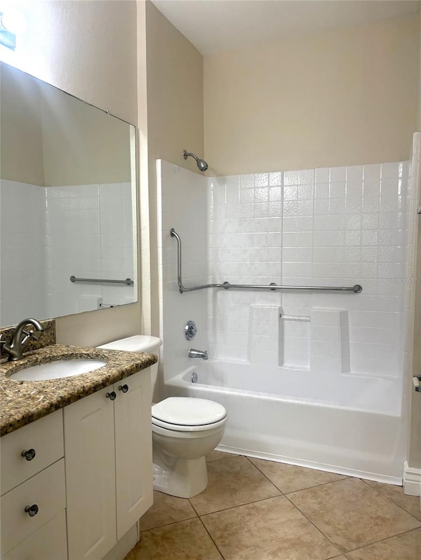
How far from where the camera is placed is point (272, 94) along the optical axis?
2.95 metres

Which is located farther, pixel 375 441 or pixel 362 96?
pixel 362 96

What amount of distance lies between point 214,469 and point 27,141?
194cm

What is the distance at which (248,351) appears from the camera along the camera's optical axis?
3111 millimetres

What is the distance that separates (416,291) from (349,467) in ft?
3.40

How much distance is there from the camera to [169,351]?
2.64 metres

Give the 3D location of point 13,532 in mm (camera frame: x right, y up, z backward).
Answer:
(-500, -643, -1037)

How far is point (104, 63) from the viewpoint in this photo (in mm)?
2104

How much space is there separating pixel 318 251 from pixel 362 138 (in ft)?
2.63

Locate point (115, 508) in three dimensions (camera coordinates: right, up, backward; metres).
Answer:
(-0.34, -0.82, -1.46)

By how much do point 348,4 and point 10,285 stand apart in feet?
8.10

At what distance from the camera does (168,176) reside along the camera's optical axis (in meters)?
2.59

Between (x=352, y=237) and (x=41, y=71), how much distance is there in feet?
6.80

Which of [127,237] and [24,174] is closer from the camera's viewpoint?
[24,174]

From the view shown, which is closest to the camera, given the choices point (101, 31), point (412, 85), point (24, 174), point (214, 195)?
point (24, 174)

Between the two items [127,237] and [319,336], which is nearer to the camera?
[127,237]

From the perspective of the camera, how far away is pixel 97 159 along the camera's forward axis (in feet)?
7.00

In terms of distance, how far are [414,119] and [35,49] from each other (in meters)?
2.20

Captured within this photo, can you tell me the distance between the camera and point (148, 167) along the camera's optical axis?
7.90 ft

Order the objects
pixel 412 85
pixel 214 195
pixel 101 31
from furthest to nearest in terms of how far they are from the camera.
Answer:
pixel 214 195 → pixel 412 85 → pixel 101 31

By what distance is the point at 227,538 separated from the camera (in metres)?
1.77

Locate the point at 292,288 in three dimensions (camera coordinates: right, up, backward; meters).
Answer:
(0.59, -0.06, -2.93)

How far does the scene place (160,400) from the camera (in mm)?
2592
